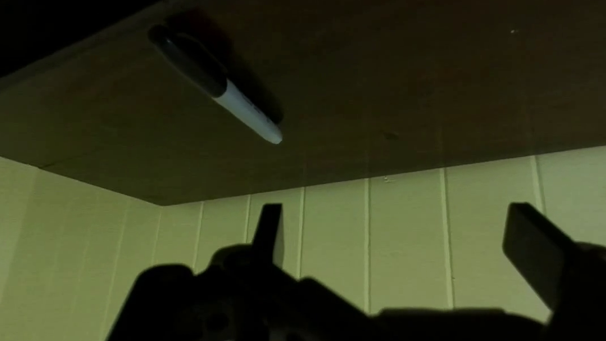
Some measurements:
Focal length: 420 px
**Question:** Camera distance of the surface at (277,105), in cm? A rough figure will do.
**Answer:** 30 cm from the camera.

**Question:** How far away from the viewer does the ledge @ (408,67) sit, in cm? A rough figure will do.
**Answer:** Looks like 24 cm.

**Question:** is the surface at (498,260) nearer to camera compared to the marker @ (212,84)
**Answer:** no

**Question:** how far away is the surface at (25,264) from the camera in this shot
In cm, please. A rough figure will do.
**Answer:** Estimated at 78 cm.

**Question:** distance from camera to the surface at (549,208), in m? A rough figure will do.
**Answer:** I'd say 0.34 m.

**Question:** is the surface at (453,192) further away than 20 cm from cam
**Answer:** yes

